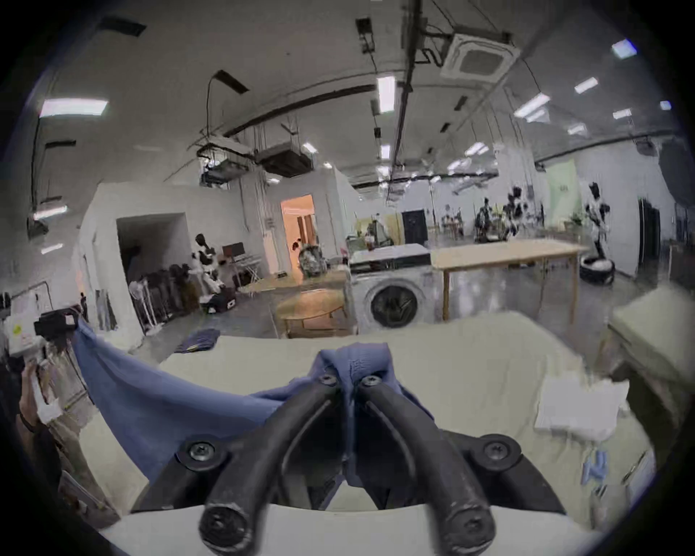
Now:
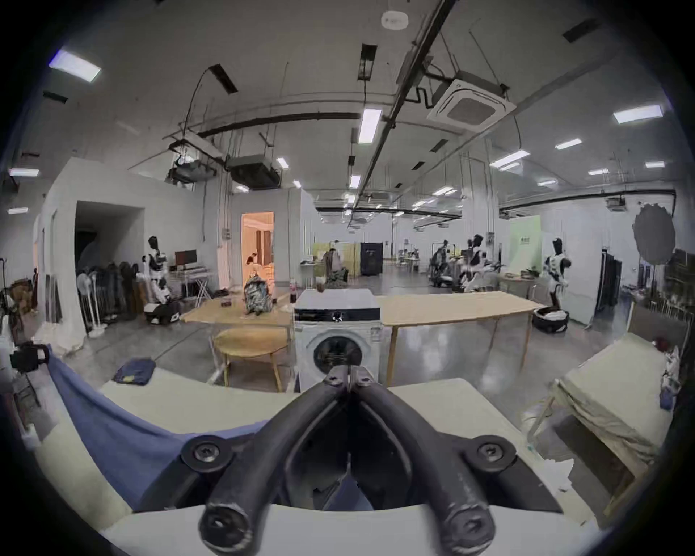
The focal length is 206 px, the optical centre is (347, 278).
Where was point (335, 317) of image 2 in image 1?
[389, 266]
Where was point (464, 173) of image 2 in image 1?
[492, 127]
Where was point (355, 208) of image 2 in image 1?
[391, 180]
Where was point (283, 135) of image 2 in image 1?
[304, 120]
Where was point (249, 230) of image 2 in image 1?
[291, 218]
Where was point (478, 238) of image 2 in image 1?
[517, 190]
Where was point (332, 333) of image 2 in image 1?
[387, 283]
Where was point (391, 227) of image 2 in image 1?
[429, 195]
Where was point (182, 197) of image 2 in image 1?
[219, 196]
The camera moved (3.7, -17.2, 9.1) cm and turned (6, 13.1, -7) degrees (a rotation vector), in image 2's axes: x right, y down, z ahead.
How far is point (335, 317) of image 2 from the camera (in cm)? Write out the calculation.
In image 1: (389, 266)
Lens distortion: small
With the camera's turn undone = (389, 266) rotated by (-6, -13.1, 7) degrees = (341, 290)
Parallax in y = 290 - 317 = -27 px
Pixels from centre = 290 - 278 = 12 px
Depth = (focal length * move down - pixels from centre * move ahead) / parallax = (206 * (-17.2) - 12 * 9.1) / (-27) = (-3543.2 - 109.2) / (-27) = -3652.4 / (-27) = 135.3 cm
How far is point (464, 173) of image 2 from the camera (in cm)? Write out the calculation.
In image 1: (492, 127)
Lens distortion: too large to triangulate
Depth ≈ 559.1 cm
